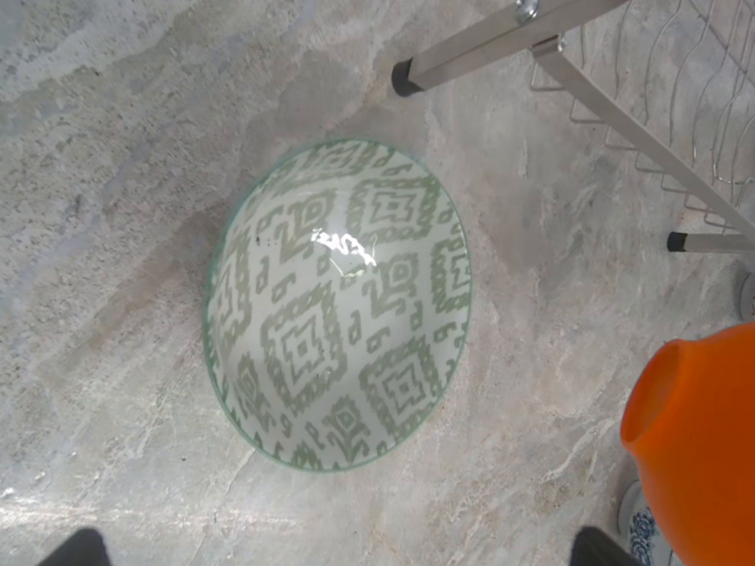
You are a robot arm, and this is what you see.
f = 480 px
(1) Determine how far the end effector tips are from the green-white bowl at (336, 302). Use centimetres. Number only.
Solution: 15
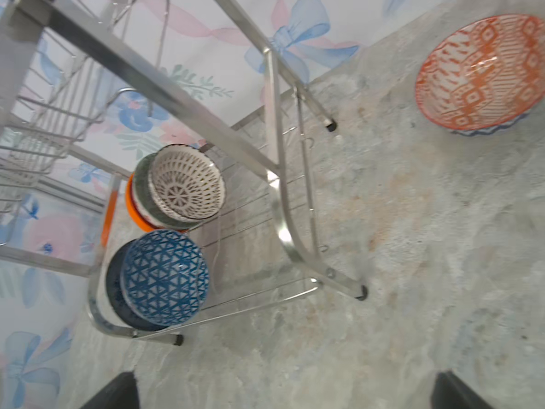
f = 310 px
(2) Determine how far the end effector tips are from the orange-red patterned bowl at (489, 73). Use centimetres. Number only.
Solution: 37
